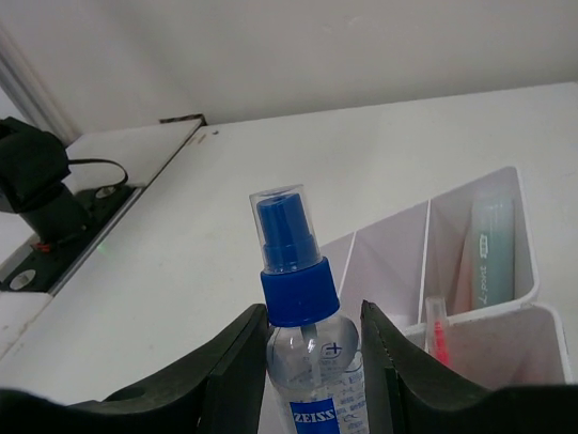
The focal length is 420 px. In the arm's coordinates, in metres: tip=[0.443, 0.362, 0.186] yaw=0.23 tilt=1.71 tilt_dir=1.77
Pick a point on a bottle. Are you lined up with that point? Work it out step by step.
Bottle: pixel (315, 372)
Where the gripper would land if lowered straight down: (316, 312)
Offset right in the image ≈ 0.001 m
Offset up in the image ≈ -0.026 m
Image right, in the arm's axes = (cos(yaw), sin(yaw)) = (cos(0.23), sin(0.23)) = (0.974, 0.228)
Image up, in the arm's axes = (-sin(yaw), cos(yaw)) = (-0.228, 0.974)
Move = offset right × image right + offset up × image up = 0.001 × (0.974, 0.228) + (-0.026) × (-0.228, 0.974) = (0.007, -0.025) m
Target = tip + move = (0.443, 0.362) + (0.007, -0.025) = (0.450, 0.337) m
Length of the move = √(0.007² + (-0.025)²) = 0.026 m
Lined up (within 0.02 m)? 0.026 ≥ 0.02, so no
